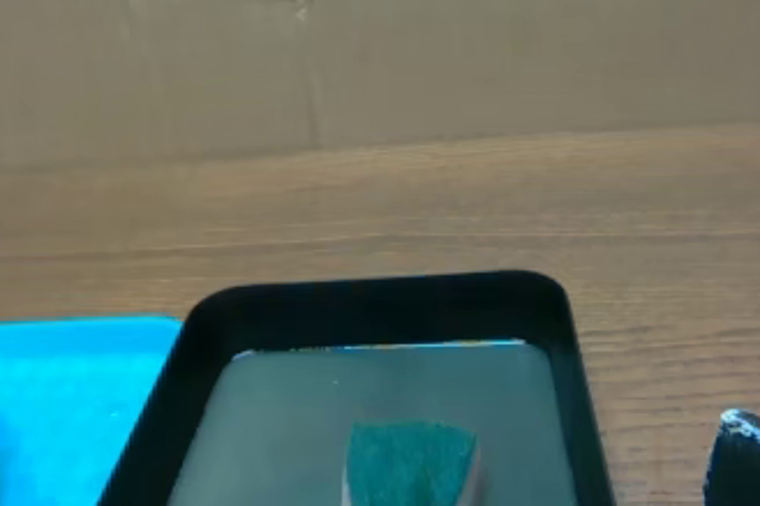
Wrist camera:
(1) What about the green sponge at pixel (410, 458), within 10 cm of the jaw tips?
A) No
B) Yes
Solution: A) No
